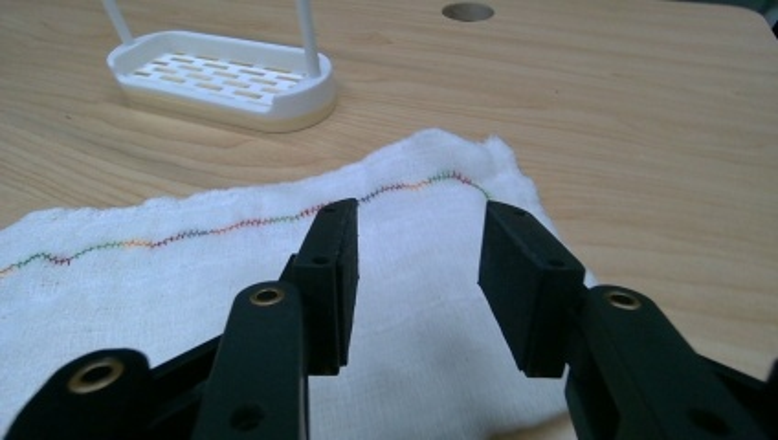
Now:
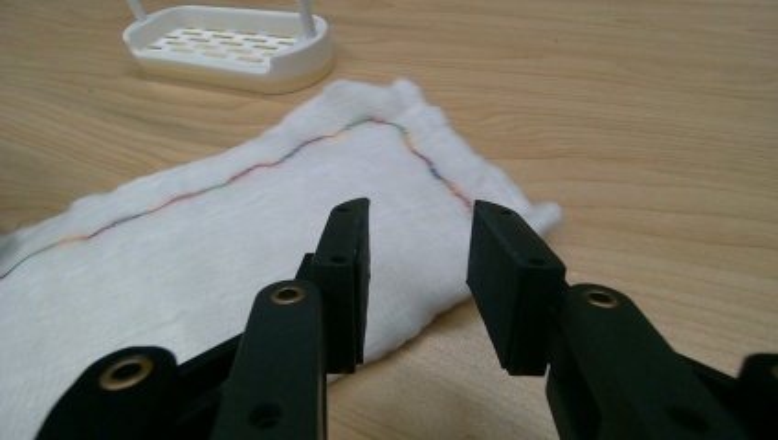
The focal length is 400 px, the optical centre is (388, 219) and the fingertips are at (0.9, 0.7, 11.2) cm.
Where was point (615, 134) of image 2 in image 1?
[624, 195]
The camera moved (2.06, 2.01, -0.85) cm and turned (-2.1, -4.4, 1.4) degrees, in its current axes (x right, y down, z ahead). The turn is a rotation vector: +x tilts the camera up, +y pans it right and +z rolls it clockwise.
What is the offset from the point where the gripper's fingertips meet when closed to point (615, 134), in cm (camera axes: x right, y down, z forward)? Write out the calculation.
Same point in image 1: (624, 195)
Lens distortion: small
Without the rotation = (624, 195) rotated by (2.1, 4.4, -1.4) degrees = (667, 172)
Shift in x = 667 − 615 = 52 px
Pixels from centre = 667 − 388 = 279 px
Depth = (focal length × move right − pixels from centre × move ahead) / shift = (400 × 2.06 − 279 × (-0.85)) / 52 = (824 − (-237.15)) / 52 = 1061.15 / 52 = 20.4 cm
Right of the camera = (x − centre x) × depth / focal length = (615 − 388) × 20.4 / 400 = 11.6 cm
Down from the camera = (y − centre y) × depth / focal length = (134 − 219) × 20.4 / 400 = -4.3 cm
Offset = (right, down, depth) − fingertips = (11.6, -4.3, 20.4) − (0.9, 0.7, 11.2) = (10.7, -5.0, 9.2) cm
Is that point where the fingertips would close? no
